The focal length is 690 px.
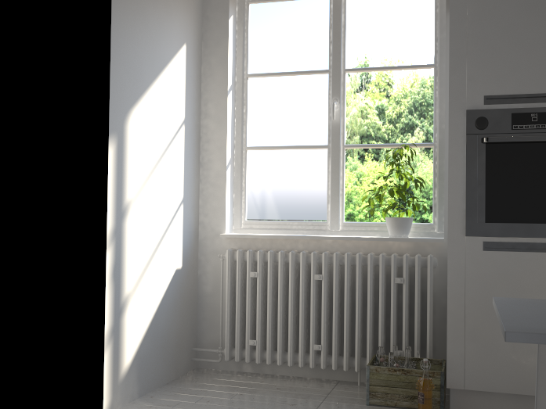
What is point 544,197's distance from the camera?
10.8 feet

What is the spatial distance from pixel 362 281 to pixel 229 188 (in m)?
1.01

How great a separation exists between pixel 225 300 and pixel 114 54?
5.58 feet

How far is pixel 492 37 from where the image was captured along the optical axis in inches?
133

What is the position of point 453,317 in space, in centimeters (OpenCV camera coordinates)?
(87, 54, 339)

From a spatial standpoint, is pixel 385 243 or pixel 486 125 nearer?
pixel 486 125

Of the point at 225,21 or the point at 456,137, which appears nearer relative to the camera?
the point at 456,137

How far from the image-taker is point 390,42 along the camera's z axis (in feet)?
40.9

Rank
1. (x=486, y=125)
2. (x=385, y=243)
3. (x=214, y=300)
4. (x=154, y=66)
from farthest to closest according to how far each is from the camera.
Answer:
(x=214, y=300) > (x=385, y=243) > (x=154, y=66) > (x=486, y=125)

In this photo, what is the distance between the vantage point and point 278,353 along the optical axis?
157 inches

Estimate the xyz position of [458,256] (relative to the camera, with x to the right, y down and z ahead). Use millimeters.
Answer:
(890, 252, 3388)

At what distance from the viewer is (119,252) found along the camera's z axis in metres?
3.29

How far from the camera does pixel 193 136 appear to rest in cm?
420

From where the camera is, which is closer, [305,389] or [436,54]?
[305,389]

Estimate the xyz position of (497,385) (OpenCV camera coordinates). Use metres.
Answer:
(1.05, 0.85, 3.33)

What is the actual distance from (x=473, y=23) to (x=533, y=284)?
50.0 inches

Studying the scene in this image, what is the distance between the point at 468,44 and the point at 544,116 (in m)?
0.50

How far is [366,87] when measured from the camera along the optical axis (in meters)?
12.4

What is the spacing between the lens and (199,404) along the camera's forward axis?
3.42 metres

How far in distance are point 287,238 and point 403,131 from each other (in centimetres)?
875

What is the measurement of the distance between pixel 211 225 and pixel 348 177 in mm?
8244

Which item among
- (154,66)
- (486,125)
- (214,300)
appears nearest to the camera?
(486,125)

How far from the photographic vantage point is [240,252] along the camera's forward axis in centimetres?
406
